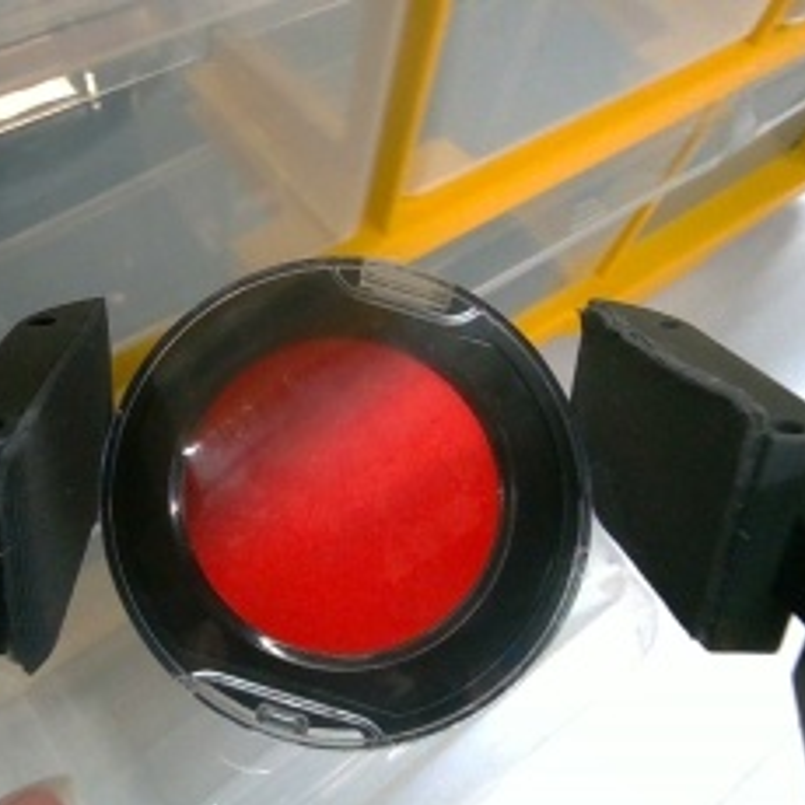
The round red-centred disc has a width of 34 mm.
From the viewpoint of this photo, the round red-centred disc is 84 mm away.
